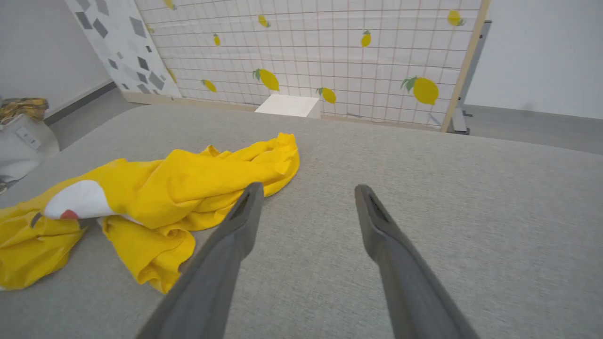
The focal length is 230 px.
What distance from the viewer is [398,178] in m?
0.28

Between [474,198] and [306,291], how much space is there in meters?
0.20

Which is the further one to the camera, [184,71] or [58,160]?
[184,71]

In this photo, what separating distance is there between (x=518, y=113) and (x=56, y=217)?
123.3cm

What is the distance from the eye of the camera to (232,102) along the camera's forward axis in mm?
1104

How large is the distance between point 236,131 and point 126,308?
0.28 m

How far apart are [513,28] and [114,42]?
1.66 metres

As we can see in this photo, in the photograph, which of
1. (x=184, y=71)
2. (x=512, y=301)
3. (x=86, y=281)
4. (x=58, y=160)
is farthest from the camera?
(x=184, y=71)

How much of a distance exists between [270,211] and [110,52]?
4.900 ft

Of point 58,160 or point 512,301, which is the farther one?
point 58,160

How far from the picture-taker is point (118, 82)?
4.373ft

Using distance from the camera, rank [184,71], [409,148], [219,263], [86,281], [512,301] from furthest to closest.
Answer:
1. [184,71]
2. [409,148]
3. [86,281]
4. [512,301]
5. [219,263]

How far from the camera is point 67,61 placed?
1.38 meters

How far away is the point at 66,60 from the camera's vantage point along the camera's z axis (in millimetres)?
1376

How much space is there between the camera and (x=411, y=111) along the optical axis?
797 mm

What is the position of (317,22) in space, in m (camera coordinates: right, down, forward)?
(0.049, -0.464, 0.725)

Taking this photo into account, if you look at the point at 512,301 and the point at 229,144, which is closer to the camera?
the point at 512,301

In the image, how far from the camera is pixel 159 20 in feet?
3.06

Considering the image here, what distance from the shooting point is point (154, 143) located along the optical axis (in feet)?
1.30

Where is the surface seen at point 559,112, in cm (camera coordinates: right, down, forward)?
(90.3, -19.7, 76.6)

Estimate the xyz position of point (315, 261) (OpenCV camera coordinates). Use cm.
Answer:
(1.3, 8.5, 21.3)

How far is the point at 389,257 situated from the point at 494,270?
188mm

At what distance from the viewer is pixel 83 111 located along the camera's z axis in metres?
1.47
